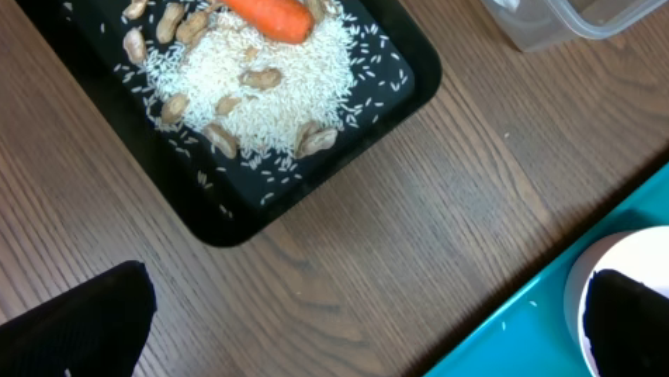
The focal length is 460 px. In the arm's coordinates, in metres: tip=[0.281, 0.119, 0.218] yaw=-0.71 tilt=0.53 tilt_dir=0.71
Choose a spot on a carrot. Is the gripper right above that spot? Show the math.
Carrot: at (271, 10)
Spot straight below the gripper: (340, 195)
Gap right in the image ≈ -0.045 m
Gap up in the image ≈ 0.118 m
Image right, in the arm's axes = (cos(yaw), sin(yaw)) = (cos(-0.71), sin(-0.71)) = (0.758, -0.652)
Image up, in the arm's axes = (-sin(yaw), cos(yaw)) = (0.652, 0.758)
Move = gap right × image right + gap up × image up = -0.045 × (0.758, -0.652) + 0.118 × (0.652, 0.758) = (0.043, 0.119) m
New position = tip + move = (0.281, 0.119) + (0.043, 0.119) = (0.324, 0.238) m
Length of the move = √(0.043² + 0.119²) = 0.127 m
Lined up (within 0.02 m)? 0.127 ≥ 0.02, so no
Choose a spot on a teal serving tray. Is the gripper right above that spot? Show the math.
Teal serving tray: at (520, 345)
Spot straight below the gripper: (340, 195)
Gap right in the image ≈ 0.128 m
Gap up in the image ≈ -0.104 m
Image right, in the arm's axes = (cos(yaw), sin(yaw)) = (cos(-0.71), sin(-0.71)) = (0.758, -0.652)
Image up, in the arm's axes = (-sin(yaw), cos(yaw)) = (0.652, 0.758)
Move = gap right × image right + gap up × image up = 0.128 × (0.758, -0.652) + (-0.104) × (0.652, 0.758) = (0.029, -0.162) m
New position = tip + move = (0.281, 0.119) + (0.029, -0.162) = (0.310, -0.043) m
Length of the move = √(0.029² + (-0.162)²) = 0.165 m
Lined up (within 0.02 m)? 0.165 ≥ 0.02, so no
